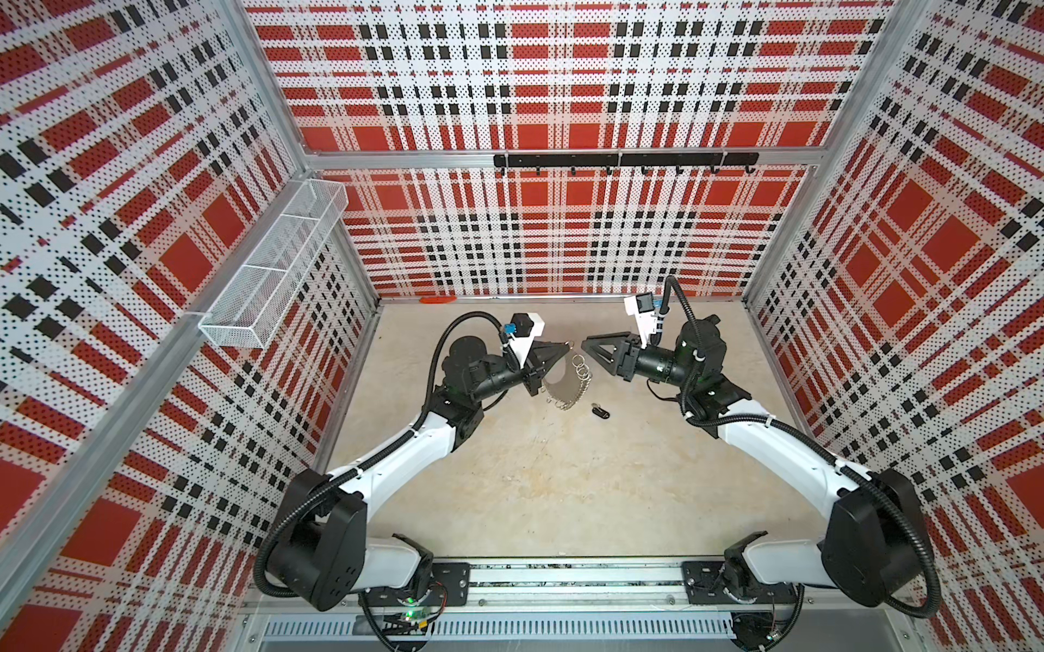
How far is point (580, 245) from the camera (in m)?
1.169
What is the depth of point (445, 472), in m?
0.898
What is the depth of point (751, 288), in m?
1.231
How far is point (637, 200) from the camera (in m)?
1.046
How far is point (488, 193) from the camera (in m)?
1.021
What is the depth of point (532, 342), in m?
0.652
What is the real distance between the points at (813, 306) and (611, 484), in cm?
67.1
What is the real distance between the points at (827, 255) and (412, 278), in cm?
112.4
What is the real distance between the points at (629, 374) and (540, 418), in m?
0.380
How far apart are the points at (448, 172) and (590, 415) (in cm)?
69.1
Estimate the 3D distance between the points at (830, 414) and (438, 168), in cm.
110.4
